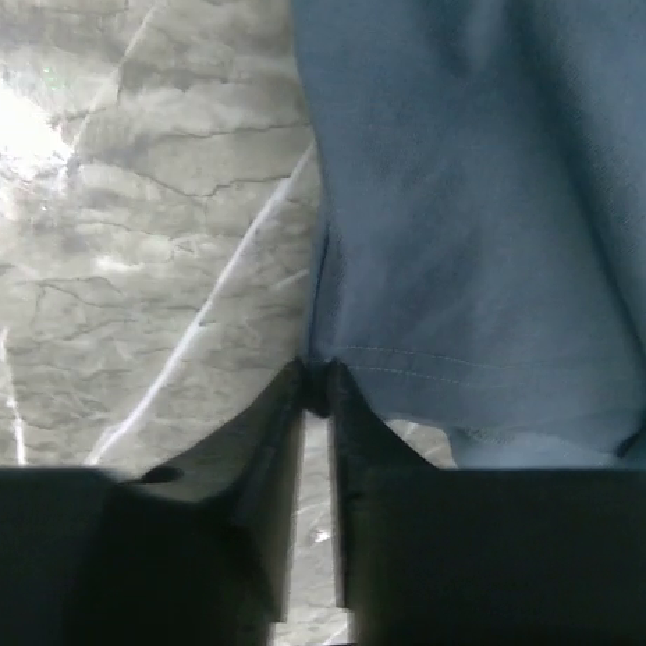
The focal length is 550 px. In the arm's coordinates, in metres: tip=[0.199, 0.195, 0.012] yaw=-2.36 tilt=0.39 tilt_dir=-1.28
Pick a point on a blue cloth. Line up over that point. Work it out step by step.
Blue cloth: at (542, 259)
Spot straight below the gripper: (315, 372)
Gap right in the image ≈ 0.063 m
Gap up in the image ≈ 0.028 m
Image right, in the arm's axes = (cos(yaw), sin(yaw)) = (cos(-2.36), sin(-2.36)) = (-0.710, -0.704)
Image up, in the arm's axes = (-sin(yaw), cos(yaw)) = (0.704, -0.710)
Move = gap right × image right + gap up × image up = 0.063 × (-0.710, -0.704) + 0.028 × (0.704, -0.710) = (-0.025, -0.064) m
Goal = tip + move = (0.199, 0.195) + (-0.025, -0.064) = (0.174, 0.131) m
Length of the move = √((-0.025)² + (-0.064)²) = 0.069 m
Lined up to begin with (within 0.02 m)? 0.069 ≥ 0.02, so no
